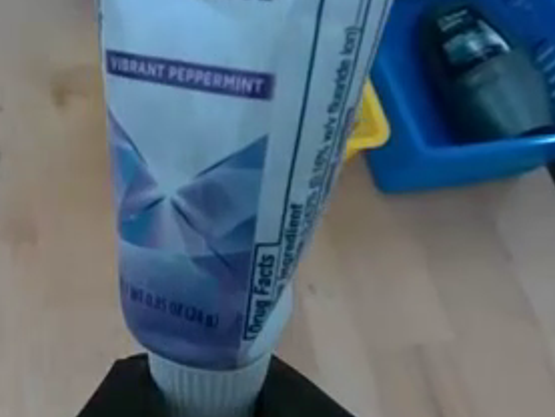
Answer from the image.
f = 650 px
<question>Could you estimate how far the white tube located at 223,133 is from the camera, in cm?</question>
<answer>6.1</answer>
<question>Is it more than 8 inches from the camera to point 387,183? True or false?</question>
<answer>true</answer>
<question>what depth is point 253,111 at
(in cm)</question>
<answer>6.0</answer>
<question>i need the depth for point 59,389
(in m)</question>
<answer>0.256</answer>
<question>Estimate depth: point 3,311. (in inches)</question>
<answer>10.4</answer>
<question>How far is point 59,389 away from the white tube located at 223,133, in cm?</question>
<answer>22.9</answer>
